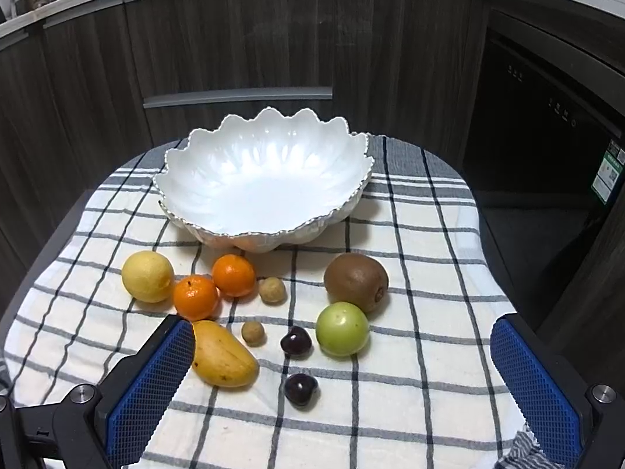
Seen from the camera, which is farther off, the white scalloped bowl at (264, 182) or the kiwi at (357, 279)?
white scalloped bowl
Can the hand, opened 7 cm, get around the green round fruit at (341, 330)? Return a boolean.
true
